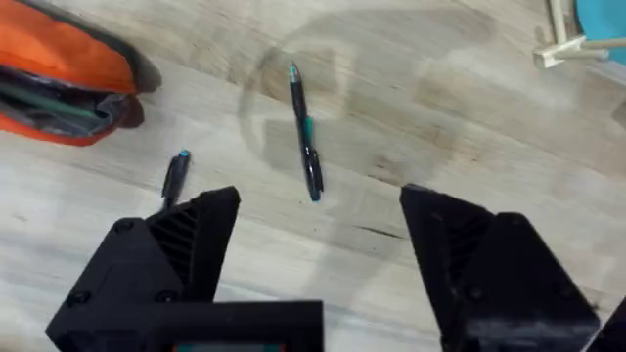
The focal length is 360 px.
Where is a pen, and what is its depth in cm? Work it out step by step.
Pixel: (311, 166)
Opposite edges: (293, 62), (317, 200)
Size in the image = √((317 − 293)² + (200 − 62)²) = 140 px
Real size ≈ 14.3 cm
Depth = focal length × real size / size in the image = 360 × 14.3 / 140 = 36.8 cm
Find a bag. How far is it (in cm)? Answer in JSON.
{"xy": [68, 66], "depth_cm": 26.3}
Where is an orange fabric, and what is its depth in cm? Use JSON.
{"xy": [49, 49], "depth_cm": 26.1}
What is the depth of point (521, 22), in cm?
34.7
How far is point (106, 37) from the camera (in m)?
0.331
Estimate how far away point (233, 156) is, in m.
0.373
